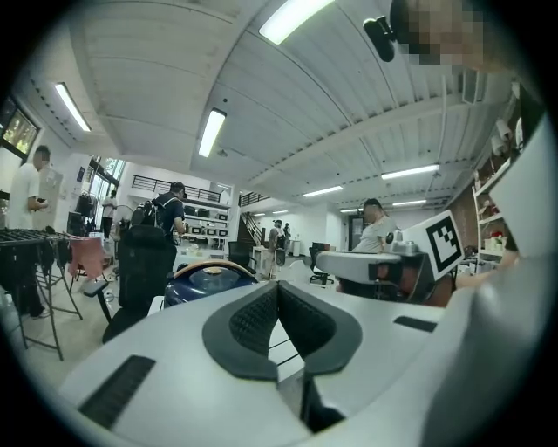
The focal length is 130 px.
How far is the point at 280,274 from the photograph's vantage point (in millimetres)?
3585

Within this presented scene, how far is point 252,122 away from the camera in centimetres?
176.6

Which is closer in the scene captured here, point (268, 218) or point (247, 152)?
point (247, 152)

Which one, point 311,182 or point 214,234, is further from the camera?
point 311,182

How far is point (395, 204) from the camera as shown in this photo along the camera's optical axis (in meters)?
3.64

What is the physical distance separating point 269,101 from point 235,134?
892mm

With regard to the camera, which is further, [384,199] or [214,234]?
[384,199]

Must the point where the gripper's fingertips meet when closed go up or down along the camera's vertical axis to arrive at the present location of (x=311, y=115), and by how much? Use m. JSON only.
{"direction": "up", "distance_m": 1.526}

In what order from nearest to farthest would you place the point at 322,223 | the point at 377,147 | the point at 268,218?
the point at 377,147 < the point at 322,223 < the point at 268,218

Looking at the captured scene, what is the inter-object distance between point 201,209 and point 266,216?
3.36 metres

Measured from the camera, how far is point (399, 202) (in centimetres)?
351.5

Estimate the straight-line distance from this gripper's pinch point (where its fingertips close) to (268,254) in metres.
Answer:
3.59

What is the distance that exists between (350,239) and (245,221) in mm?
4814

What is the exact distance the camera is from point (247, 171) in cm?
341.4

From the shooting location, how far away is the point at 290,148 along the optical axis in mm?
2374

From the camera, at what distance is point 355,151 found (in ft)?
7.06

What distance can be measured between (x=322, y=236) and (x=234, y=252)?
3.20 m

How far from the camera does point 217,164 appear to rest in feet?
10.03

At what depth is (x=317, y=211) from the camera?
4.77m

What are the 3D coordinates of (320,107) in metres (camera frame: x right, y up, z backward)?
(0.574, 1.486, -1.401)

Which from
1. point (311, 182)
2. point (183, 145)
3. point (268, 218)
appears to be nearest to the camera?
point (183, 145)

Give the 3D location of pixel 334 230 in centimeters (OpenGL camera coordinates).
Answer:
(212.2, -41.4, -466.8)

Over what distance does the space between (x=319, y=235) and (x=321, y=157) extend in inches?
114.92

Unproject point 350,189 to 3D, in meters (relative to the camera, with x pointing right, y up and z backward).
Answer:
(2.350, 0.931, -3.840)

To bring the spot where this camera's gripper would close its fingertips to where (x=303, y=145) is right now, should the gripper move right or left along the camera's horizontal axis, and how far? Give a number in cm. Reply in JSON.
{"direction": "right", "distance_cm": 48.4}

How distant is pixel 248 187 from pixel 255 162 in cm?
116.7

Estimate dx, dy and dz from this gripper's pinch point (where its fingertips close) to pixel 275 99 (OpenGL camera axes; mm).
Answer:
(-38, 1593, -1231)
